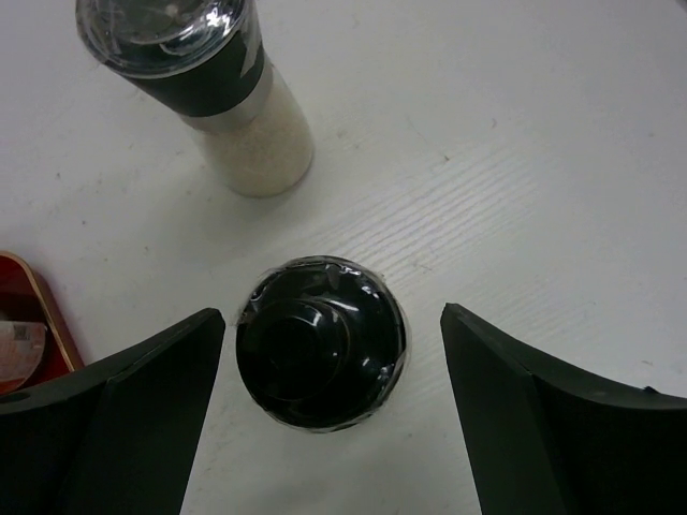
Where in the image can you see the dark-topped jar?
[320,349]

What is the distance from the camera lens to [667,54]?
25.7cm

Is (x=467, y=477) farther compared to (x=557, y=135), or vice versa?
(x=557, y=135)

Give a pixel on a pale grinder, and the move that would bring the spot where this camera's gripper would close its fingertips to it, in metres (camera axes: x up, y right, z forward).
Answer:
(215, 97), offset (0.082, -0.045, 0.011)

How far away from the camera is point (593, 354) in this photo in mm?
228

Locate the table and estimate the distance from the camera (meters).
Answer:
[515, 161], 0.253 meters

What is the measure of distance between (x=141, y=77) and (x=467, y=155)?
184 mm

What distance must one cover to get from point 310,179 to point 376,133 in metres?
0.050

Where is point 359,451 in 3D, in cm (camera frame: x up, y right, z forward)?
(-10.4, 0.8, 23.1)

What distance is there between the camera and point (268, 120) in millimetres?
198

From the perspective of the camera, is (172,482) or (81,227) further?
(81,227)

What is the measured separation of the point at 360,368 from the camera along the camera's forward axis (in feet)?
0.413

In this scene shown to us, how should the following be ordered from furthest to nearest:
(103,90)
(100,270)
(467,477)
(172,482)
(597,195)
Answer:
(103,90) > (100,270) > (597,195) > (467,477) > (172,482)

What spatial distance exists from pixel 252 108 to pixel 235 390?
0.510 ft

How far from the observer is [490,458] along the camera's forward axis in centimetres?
10.0

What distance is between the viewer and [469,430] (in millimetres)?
116

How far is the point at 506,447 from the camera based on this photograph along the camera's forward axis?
0.089 m

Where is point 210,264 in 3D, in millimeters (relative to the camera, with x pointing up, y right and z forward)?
(-2, -83, 259)

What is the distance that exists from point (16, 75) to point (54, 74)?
1.14 inches

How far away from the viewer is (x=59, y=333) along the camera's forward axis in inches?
9.59
